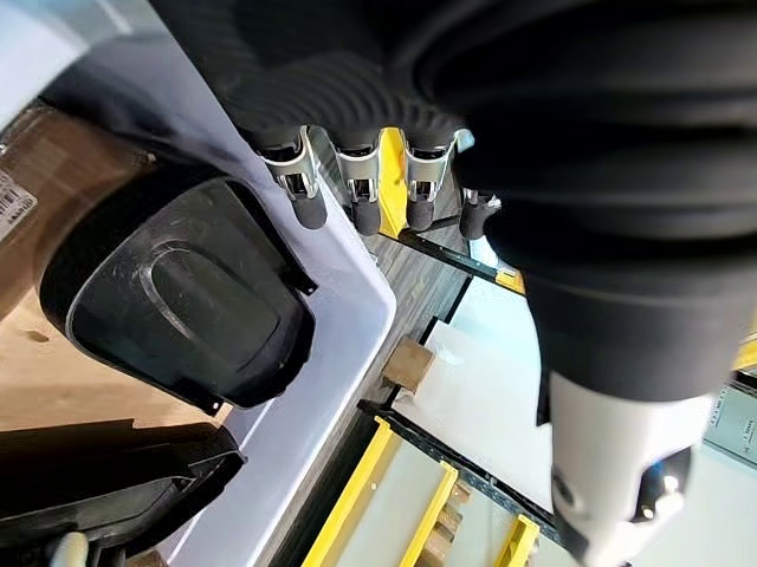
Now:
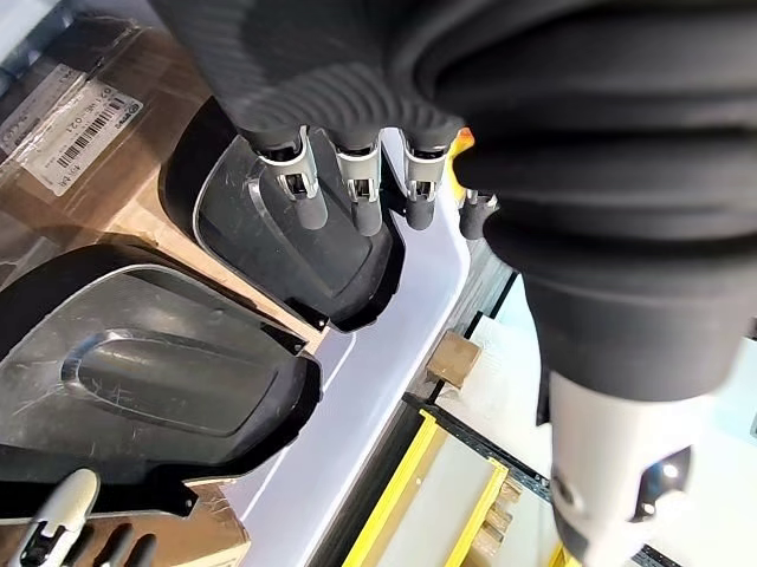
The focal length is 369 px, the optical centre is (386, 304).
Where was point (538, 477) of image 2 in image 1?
[488, 477]
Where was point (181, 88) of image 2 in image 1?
[74, 185]
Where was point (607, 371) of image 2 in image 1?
on the gripper
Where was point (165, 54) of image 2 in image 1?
[61, 144]
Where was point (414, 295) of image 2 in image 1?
[335, 346]
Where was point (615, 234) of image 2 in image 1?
on the gripper
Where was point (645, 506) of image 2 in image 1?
on the gripper
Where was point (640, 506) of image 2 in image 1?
on the gripper
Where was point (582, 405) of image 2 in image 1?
on the gripper
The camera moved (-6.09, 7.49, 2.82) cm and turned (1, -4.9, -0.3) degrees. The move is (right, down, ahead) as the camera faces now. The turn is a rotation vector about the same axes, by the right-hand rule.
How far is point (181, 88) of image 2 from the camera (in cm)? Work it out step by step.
In image 1: (74, 185)
Lens distortion: small
Without the rotation = (74, 185) rotated by (-1, 4.9, 0.3) degrees = (127, 198)
Parallax in y = 198 - 88 = 110 px
Pixels from centre = 198 - 304 = -106 px
Depth = (focal length * move down - pixels from centre * move ahead) / parallax = (369 * 7.49 - (-106) * 2.82) / 110 = (2763.81 - (-298.92)) / 110 = 3062.73 / 110 = 27.8 cm
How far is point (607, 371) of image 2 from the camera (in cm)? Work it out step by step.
In image 1: it moves with the camera, so can't triangulate
Estimated depth: about 6.2 cm
